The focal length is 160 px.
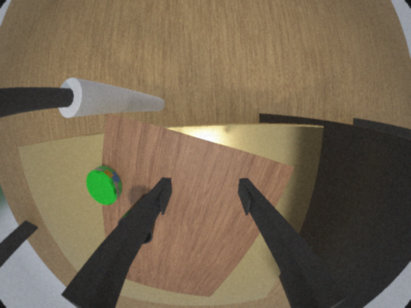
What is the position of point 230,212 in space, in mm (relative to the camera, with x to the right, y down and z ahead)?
(55, 130, 330)

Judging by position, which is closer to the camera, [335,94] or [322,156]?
[322,156]

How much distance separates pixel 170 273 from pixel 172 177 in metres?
0.359

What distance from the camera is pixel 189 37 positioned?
0.850 metres

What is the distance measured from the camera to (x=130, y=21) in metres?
0.781

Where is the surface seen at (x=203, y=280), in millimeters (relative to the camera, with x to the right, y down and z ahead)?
(-7, 432, 413)

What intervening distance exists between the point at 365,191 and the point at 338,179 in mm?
109

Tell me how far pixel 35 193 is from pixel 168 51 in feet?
3.533

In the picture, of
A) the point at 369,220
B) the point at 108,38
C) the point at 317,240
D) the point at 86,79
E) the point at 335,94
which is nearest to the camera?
the point at 369,220

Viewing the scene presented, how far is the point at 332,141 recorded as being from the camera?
1.180 ft

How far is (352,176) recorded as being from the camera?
11.06 inches

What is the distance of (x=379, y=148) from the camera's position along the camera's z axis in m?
0.190

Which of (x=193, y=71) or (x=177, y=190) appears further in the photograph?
(x=193, y=71)

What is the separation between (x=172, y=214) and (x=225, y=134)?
209 mm

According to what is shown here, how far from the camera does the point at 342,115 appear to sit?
3.283 feet

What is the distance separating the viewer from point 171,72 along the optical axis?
3.013 ft

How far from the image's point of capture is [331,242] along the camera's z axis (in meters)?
0.322
